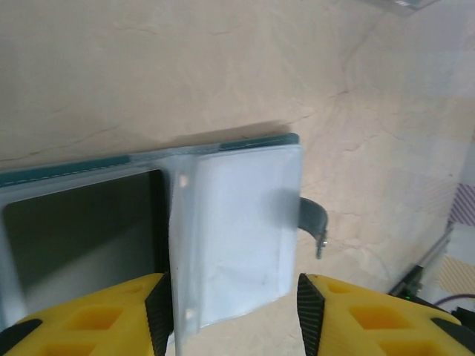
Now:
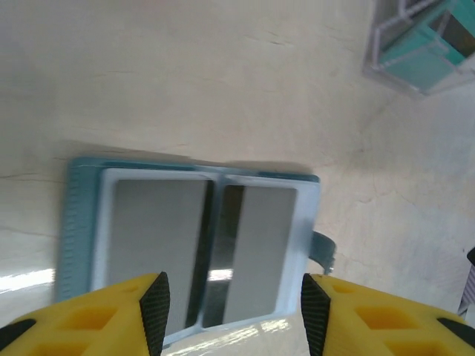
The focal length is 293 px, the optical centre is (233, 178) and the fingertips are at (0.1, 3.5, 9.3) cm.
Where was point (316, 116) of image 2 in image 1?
[286, 58]
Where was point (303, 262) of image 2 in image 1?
[291, 237]
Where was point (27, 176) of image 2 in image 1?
out of view
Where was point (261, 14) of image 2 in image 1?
out of view
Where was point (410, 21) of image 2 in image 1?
out of view
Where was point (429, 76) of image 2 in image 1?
out of view
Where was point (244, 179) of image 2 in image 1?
[203, 159]
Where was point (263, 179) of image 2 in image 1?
[229, 153]
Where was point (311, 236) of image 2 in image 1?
[298, 206]
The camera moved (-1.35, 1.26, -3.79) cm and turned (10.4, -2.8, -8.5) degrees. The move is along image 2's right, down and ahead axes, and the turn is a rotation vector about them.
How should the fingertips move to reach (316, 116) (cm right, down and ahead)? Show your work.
Match in image 1: (286, 58)
Lens distortion: small
Without the rotation = (286, 58) rotated by (-10.4, 2.8, 8.5) degrees = (310, 125)
Parallax in y = 125 - 116 = 9 px, too small to triangulate
Depth by eye: about 20.1 cm
Right of the camera = (x - centre x) * depth / focal length = (316 - 233) * 20.1 / 293 = 5.7 cm
Down from the camera = (y - centre y) * depth / focal length = (116 - 178) * 20.1 / 293 = -4.3 cm
From the fingertips = (right, down, depth) - fingertips = (5.7, -4.3, 20.1) - (0.1, 3.5, 9.3) = (5.6, -7.8, 10.8) cm
Between the fingers? no
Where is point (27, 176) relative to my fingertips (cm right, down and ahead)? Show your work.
Match in image 1: out of view, so can't triangulate
Depth by eye: about 11.1 cm
Right of the camera = (x - centre x) * depth / focal length = (27 - 233) * 11.1 / 293 = -7.8 cm
Down from the camera = (y - centre y) * depth / focal length = (176 - 178) * 11.1 / 293 = -0.1 cm
From the fingertips = (right, down, depth) - fingertips = (-7.8, -0.1, 11.1) - (0.1, 3.5, 9.3) = (-7.9, -3.6, 1.8) cm
Between the fingers? no
